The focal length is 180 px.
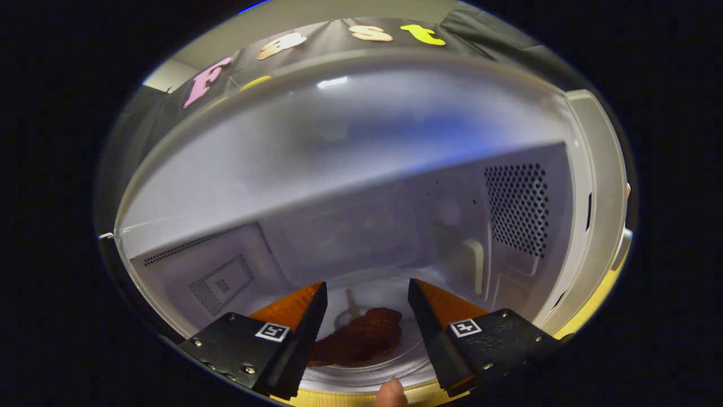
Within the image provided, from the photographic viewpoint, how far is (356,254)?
0.302 m

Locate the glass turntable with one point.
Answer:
(373, 297)

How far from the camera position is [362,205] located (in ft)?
0.938

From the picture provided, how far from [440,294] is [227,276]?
0.809ft

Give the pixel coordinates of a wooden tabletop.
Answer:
(593, 308)

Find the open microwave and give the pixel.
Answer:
[350, 169]

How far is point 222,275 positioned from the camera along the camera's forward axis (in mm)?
169

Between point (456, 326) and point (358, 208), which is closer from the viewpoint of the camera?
point (456, 326)

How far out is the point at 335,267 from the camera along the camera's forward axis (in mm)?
303

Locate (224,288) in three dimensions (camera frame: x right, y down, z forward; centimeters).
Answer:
(-18.0, 11.3, 16.2)

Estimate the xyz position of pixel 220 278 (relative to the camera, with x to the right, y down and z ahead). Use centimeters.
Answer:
(-18.5, 9.8, 16.3)

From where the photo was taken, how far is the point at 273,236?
0.929 feet

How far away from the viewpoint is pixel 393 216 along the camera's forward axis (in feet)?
0.964

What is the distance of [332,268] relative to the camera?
30.3cm

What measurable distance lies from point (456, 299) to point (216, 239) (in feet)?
0.871

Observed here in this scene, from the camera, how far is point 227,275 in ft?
0.588

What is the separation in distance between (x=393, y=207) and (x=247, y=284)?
0.264 meters

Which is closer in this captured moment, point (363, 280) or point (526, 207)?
point (526, 207)

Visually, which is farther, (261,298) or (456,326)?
(261,298)

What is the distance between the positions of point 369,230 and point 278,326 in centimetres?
23.9
